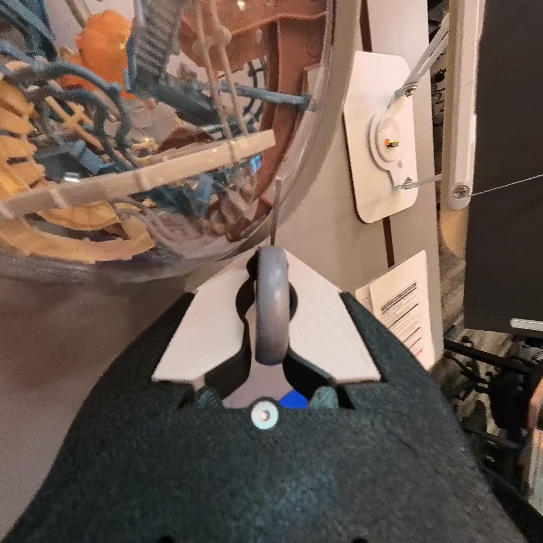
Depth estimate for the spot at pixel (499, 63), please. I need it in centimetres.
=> 18.7 centimetres or so.
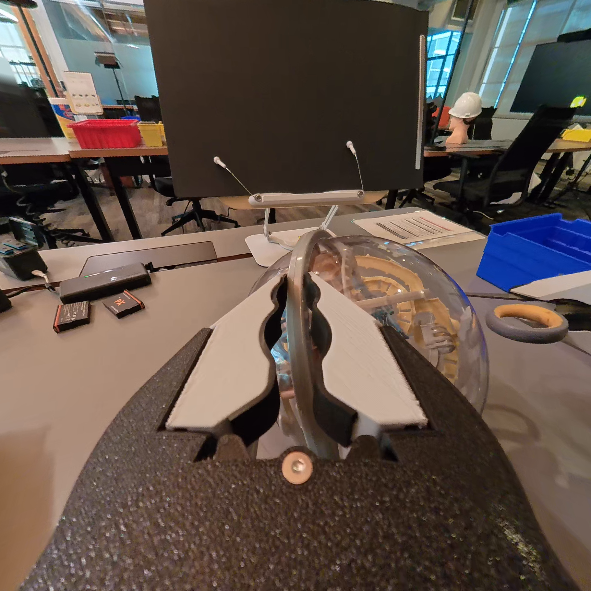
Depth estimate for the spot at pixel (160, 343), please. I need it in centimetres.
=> 36.5 centimetres or so.
